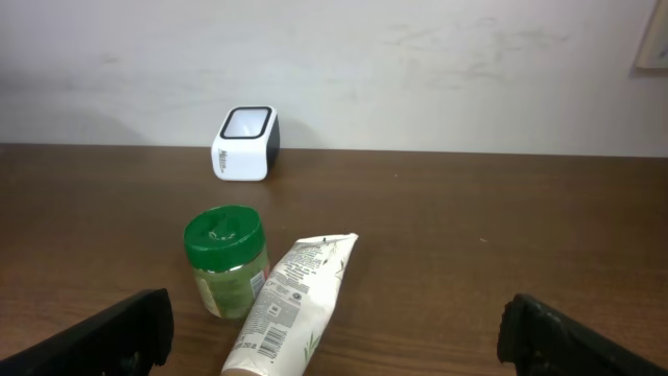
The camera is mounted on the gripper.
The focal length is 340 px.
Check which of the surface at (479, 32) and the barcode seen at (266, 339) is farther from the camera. The surface at (479, 32), I'd say.
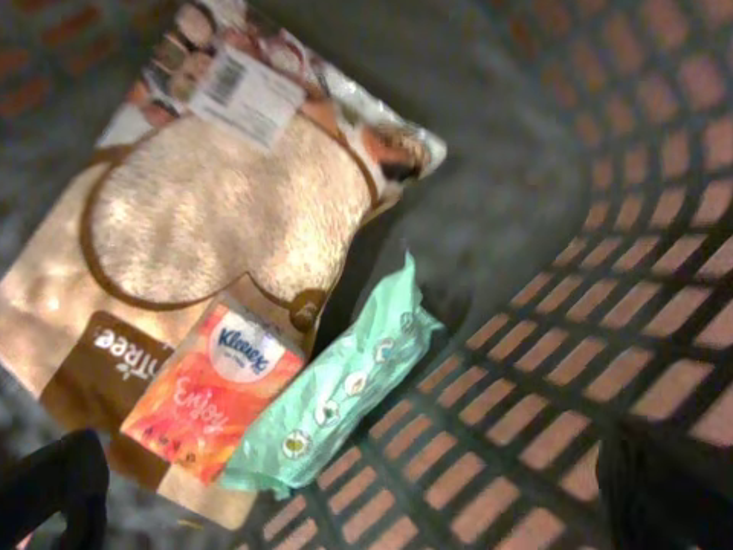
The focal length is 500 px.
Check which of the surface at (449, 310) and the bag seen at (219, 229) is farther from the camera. The surface at (449, 310), I'd say.
